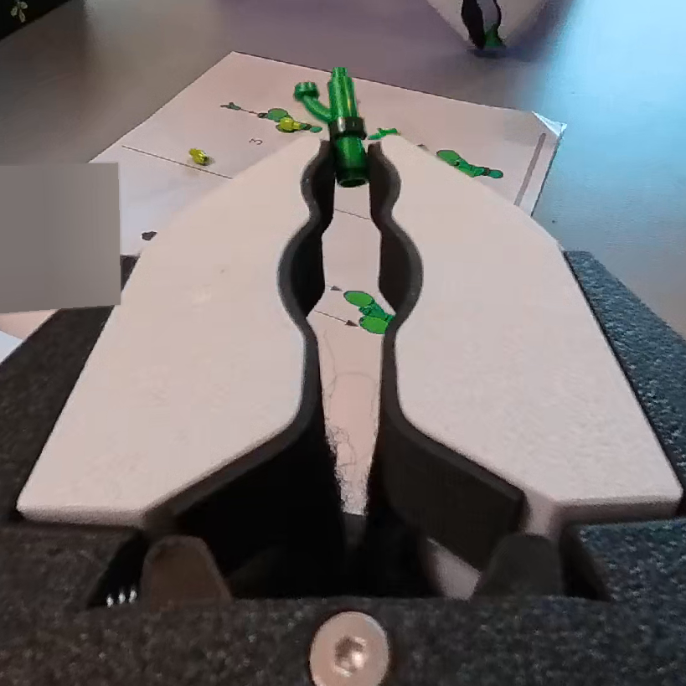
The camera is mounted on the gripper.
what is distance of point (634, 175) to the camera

266 millimeters

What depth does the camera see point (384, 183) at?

116 millimeters

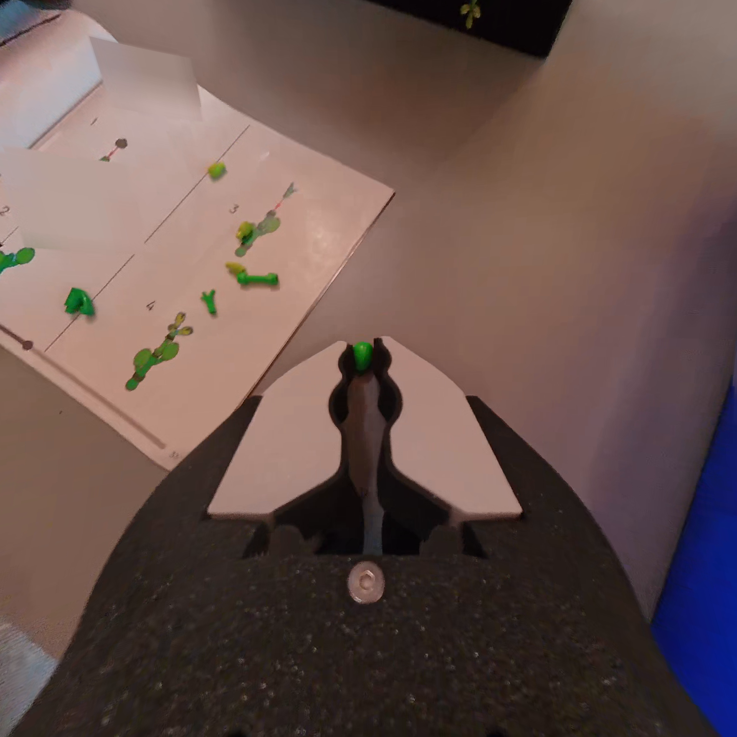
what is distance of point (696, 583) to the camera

107 millimeters

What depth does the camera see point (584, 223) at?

160 millimeters

